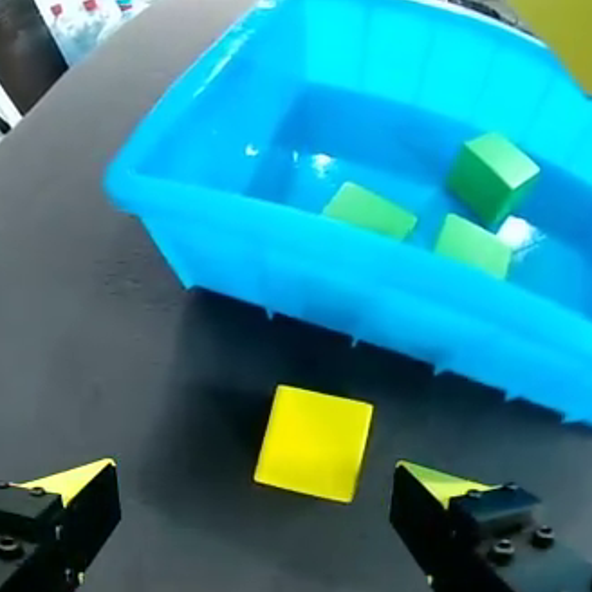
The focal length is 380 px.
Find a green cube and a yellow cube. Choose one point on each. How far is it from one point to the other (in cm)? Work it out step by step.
Green cube: at (495, 175), depth ≈ 12.6 cm
Yellow cube: at (318, 430), depth ≈ 10.7 cm
Gap across the image ≈ 12.4 cm
Depth gap = 12.6 − 10.7 = 1.9 cm
Straight-line distance = √(gap across the image² + depth gap²) = √(12.4² + 1.9²) = 12.5 cm
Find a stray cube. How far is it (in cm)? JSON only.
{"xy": [354, 204], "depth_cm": 12.6}
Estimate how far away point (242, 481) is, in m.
0.133
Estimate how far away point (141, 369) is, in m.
0.152
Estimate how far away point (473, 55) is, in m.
0.133
